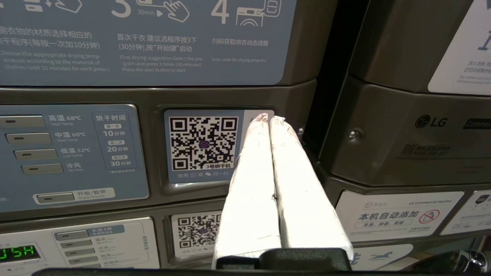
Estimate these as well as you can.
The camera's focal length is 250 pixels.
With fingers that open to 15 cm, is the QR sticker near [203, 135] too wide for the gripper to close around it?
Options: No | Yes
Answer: No
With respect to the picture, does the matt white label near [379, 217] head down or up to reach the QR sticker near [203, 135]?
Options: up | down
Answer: up
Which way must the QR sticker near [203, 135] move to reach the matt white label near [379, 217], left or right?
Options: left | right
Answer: right
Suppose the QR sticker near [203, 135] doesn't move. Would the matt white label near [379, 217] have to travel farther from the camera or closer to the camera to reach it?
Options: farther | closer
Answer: closer
